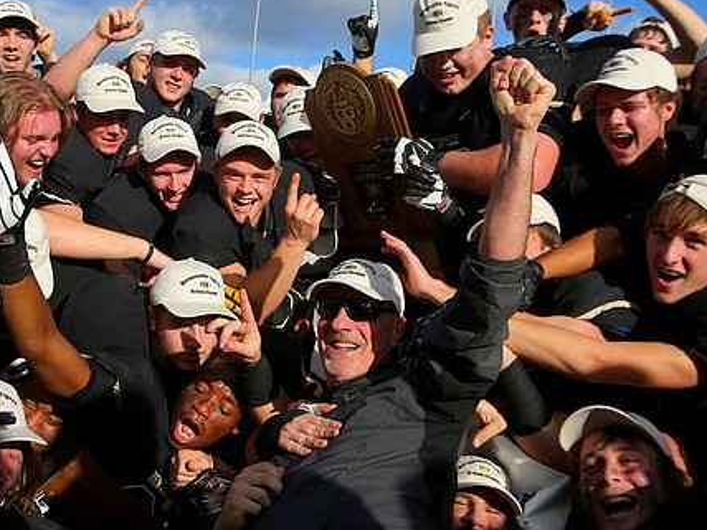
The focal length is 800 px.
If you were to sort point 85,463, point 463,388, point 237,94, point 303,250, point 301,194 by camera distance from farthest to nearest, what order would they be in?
1. point 237,94
2. point 301,194
3. point 303,250
4. point 85,463
5. point 463,388

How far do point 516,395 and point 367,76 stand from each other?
1995 mm

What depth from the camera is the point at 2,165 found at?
337 cm

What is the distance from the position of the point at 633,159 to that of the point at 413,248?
1.30 meters

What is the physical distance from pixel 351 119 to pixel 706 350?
2.34 meters

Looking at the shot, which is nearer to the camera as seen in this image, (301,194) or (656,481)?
(656,481)

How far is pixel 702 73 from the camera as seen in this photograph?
200 inches

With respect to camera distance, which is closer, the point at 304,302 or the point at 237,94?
the point at 304,302

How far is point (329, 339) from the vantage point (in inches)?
137

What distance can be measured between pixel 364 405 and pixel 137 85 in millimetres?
4695

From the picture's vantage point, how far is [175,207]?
203 inches

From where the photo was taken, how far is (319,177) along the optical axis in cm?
564

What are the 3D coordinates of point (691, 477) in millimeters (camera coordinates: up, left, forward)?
(-836, -1323, 3213)

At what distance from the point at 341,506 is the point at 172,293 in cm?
151

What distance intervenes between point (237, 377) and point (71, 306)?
96 centimetres

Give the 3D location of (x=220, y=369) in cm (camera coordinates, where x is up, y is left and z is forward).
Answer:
(-53, 69, 407)

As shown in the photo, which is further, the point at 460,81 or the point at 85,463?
the point at 460,81

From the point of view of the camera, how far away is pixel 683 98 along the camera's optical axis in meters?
6.17

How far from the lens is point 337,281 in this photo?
11.5ft

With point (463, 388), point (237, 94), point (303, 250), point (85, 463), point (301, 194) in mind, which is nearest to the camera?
point (463, 388)

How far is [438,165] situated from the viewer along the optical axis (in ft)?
14.6

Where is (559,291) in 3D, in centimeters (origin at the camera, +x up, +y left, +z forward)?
(-13, -104, 410)

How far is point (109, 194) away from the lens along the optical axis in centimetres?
506
